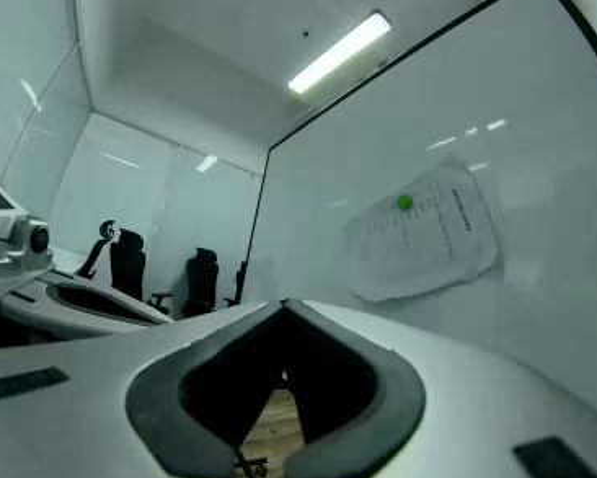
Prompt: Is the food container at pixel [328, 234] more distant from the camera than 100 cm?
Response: I don't see any food container in this image.

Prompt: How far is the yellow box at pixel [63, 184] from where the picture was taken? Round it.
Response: The camera can't see the yellow box from here.

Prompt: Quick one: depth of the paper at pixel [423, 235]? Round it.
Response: 43 cm

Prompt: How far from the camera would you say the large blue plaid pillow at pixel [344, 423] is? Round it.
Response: I don't see the large blue plaid pillow anywhere in the frame.

